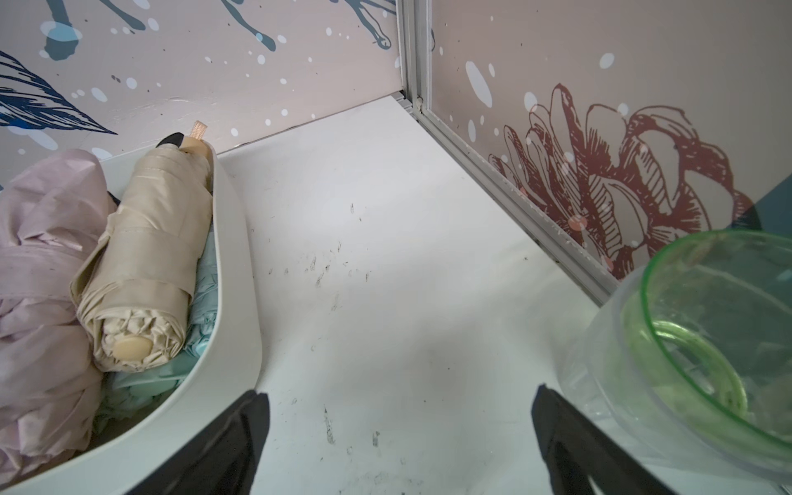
Question: How much distance separates the camera from the beige umbrella @ (143,265) (centimetres)? Digits only.
Answer: 15.0

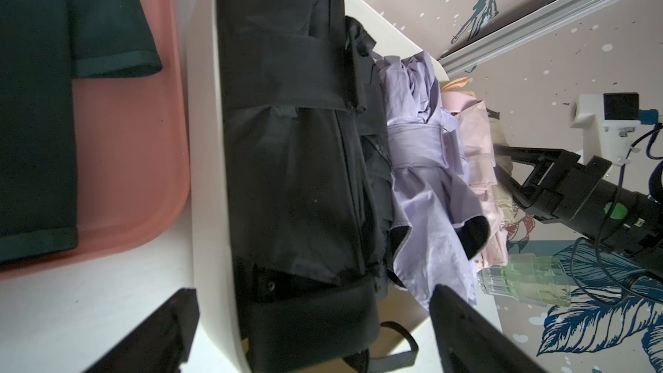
Question: How much distance separates the camera from the black umbrella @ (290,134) (centimetres)? Digits only.
Answer: 10.4

